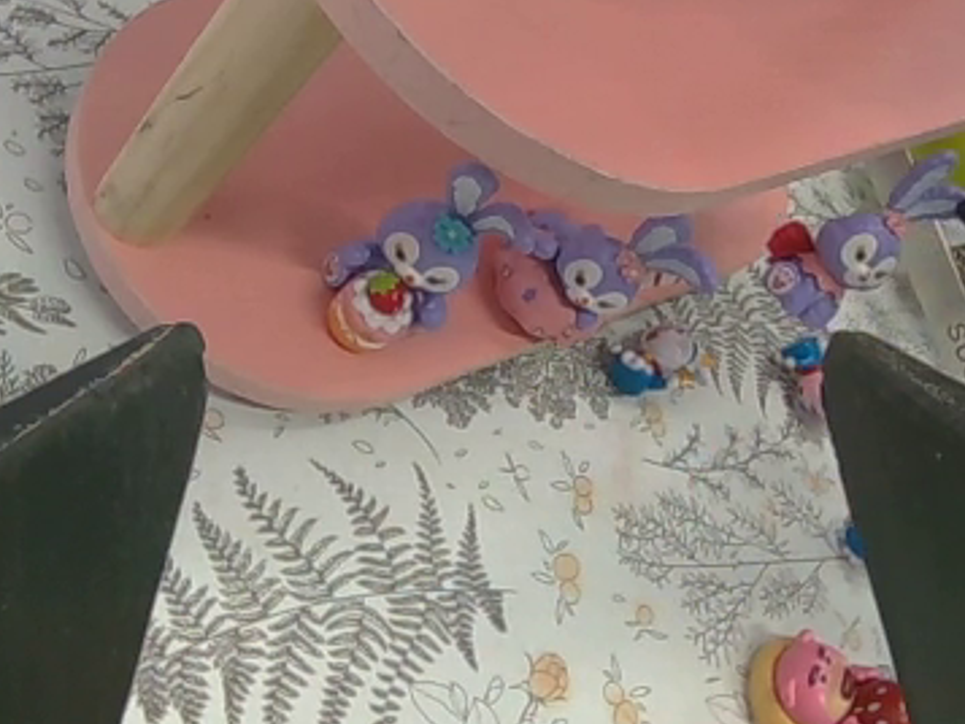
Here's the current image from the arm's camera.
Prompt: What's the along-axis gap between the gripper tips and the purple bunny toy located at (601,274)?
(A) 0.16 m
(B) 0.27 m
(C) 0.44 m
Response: A

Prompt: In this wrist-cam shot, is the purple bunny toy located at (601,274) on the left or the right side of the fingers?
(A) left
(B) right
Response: B

